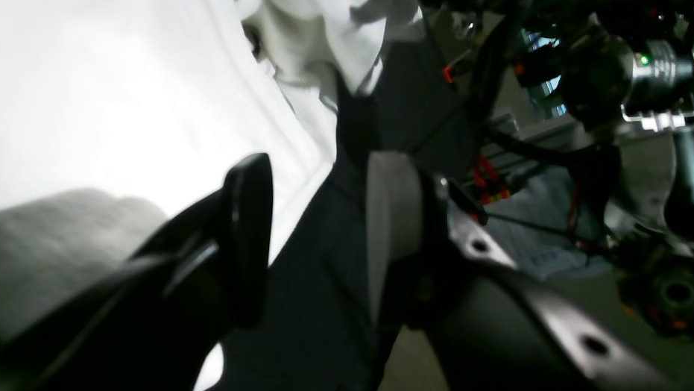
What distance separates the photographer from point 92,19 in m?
0.183

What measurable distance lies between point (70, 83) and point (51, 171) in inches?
1.64

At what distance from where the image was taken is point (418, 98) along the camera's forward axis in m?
0.516

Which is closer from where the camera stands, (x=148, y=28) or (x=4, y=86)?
(x=4, y=86)

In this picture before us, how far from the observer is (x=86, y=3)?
182mm

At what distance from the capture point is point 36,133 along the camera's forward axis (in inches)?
5.99

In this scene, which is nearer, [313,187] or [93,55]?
[93,55]

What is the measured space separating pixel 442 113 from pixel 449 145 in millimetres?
52

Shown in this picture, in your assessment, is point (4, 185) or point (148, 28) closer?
point (4, 185)

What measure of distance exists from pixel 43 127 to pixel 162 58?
7.3cm

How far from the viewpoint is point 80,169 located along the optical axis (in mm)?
162

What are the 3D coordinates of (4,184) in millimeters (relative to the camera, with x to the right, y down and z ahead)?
(-122, -4, 138)

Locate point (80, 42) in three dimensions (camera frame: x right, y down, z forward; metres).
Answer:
(-0.118, -0.068, 0.176)

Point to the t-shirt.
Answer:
(32, 88)

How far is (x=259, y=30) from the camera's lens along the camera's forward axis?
27.7 centimetres

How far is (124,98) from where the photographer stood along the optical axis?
0.611 feet

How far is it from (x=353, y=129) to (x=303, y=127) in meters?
0.078

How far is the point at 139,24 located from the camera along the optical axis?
0.663 feet
